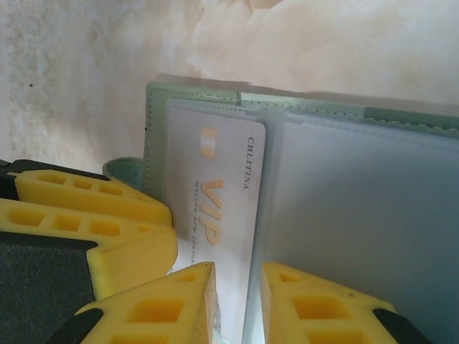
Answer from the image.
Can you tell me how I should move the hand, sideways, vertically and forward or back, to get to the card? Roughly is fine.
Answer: 1 cm left, 2 cm up, 4 cm forward
